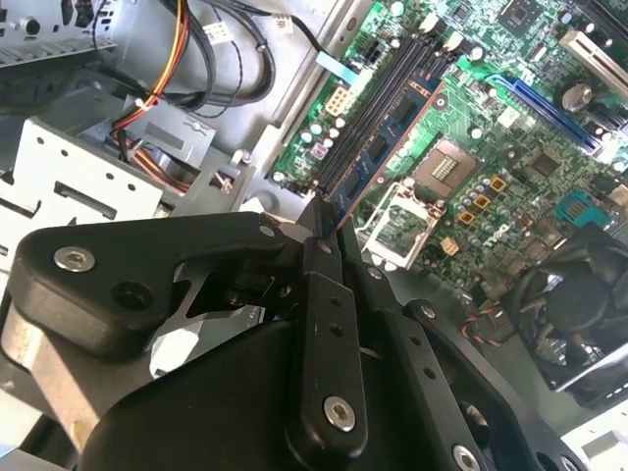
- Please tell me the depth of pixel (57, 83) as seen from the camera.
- 22.1 cm
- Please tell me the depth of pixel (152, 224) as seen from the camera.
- 8.8 cm
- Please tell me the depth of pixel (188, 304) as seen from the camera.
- 9.5 cm
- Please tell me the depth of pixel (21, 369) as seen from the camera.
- 7.2 cm
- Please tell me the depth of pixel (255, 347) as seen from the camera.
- 7.7 cm
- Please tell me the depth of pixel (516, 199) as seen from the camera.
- 33.1 cm
